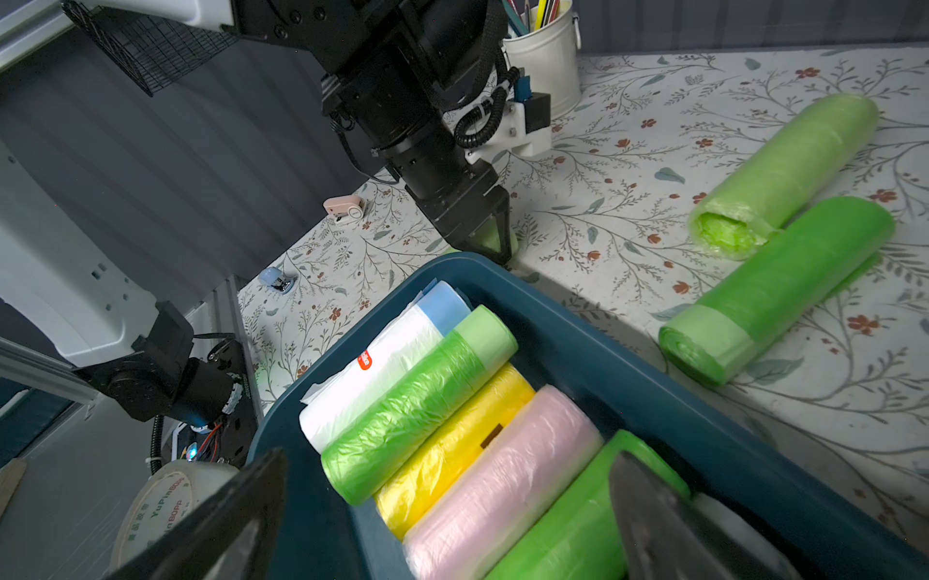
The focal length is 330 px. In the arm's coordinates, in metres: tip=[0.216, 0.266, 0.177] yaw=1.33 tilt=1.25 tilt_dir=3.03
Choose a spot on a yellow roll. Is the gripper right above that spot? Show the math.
Yellow roll: pixel (453, 448)
Going straight down, the gripper lands at: (536, 539)
Error right in the image: about -0.047 m
Error up in the image: about 0.048 m
Image right, in the arm's axes = (cos(yaw), sin(yaw)) = (cos(1.33), sin(1.33)) = (0.238, 0.971)
Image up, in the arm's axes = (-sin(yaw), cos(yaw)) = (-0.971, 0.238)
Move = error right * image right + error up * image up = -0.047 * (0.238, 0.971) + 0.048 * (-0.971, 0.238) = (-0.058, -0.034) m
New position = tip + move = (0.216, 0.266) + (-0.058, -0.034) = (0.158, 0.232) m
Distance to move = sqrt((-0.058)^2 + (-0.034)^2) = 0.067 m
Lined up (within 0.02 m)? 0.067 >= 0.02, so no
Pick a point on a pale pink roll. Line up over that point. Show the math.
Pale pink roll: pixel (540, 452)
Going straight down, the gripper lands at: (536, 539)
Error right in the image: about 0.011 m
Error up in the image: about 0.037 m
Image right, in the arm's axes = (cos(yaw), sin(yaw)) = (cos(1.33), sin(1.33)) = (0.238, 0.971)
Image up, in the arm's axes = (-sin(yaw), cos(yaw)) = (-0.971, 0.238)
Move = error right * image right + error up * image up = 0.011 * (0.238, 0.971) + 0.037 * (-0.971, 0.238) = (-0.033, 0.019) m
New position = tip + move = (0.216, 0.266) + (-0.033, 0.019) = (0.183, 0.285) m
Distance to move = sqrt((-0.033)^2 + 0.019^2) = 0.038 m
Lined up before moving (within 0.02 m)? 0.038 >= 0.02, so no
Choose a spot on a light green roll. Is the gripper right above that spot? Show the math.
Light green roll: pixel (733, 222)
Going straight down, the gripper lands at: (536, 539)
Error right in the image: about 0.181 m
Error up in the image: about 0.175 m
Image right, in the arm's axes = (cos(yaw), sin(yaw)) = (cos(1.33), sin(1.33)) = (0.238, 0.971)
Image up, in the arm's axes = (-sin(yaw), cos(yaw)) = (-0.971, 0.238)
Move = error right * image right + error up * image up = 0.181 * (0.238, 0.971) + 0.175 * (-0.971, 0.238) = (-0.127, 0.217) m
New position = tip + move = (0.216, 0.266) + (-0.127, 0.217) = (0.089, 0.483) m
Distance to move = sqrt((-0.127)^2 + 0.217^2) = 0.251 m
Lined up (within 0.02 m)? 0.251 >= 0.02, so no
